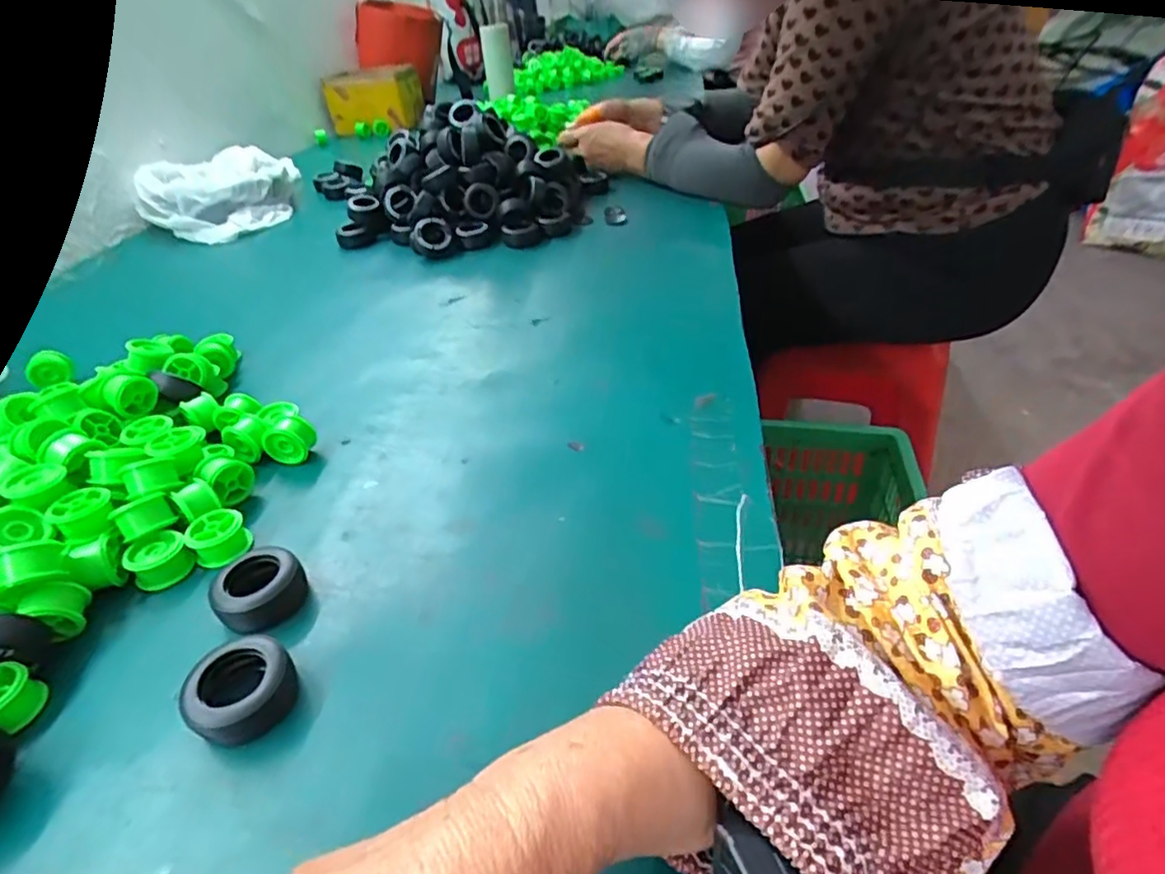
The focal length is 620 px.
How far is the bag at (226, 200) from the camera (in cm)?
101.9
